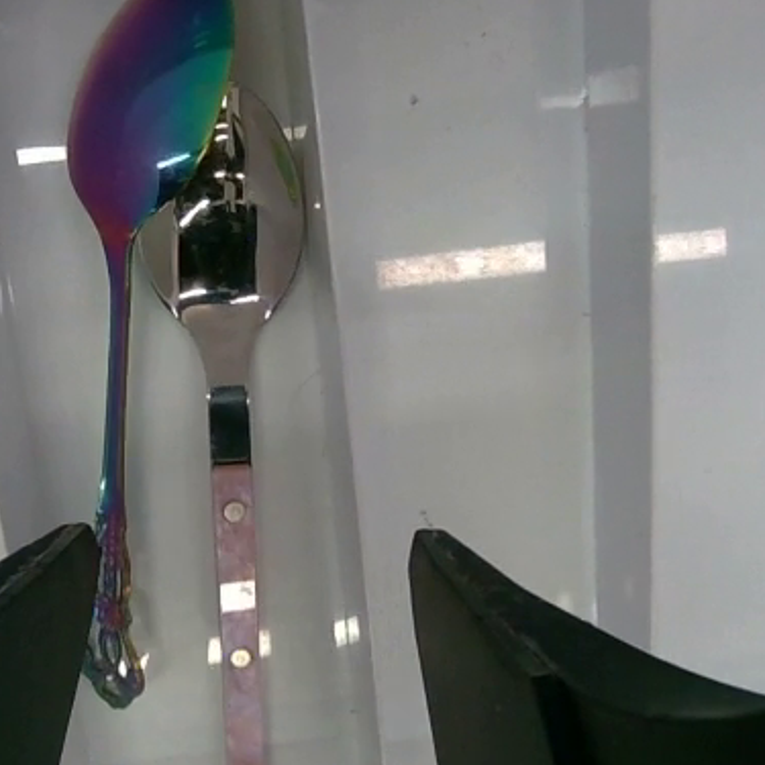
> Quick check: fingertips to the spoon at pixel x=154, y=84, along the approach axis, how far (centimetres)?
The spoon at pixel x=154, y=84 is 9.0 cm ahead.
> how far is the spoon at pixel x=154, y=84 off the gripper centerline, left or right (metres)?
0.022 m to the left, more or less.
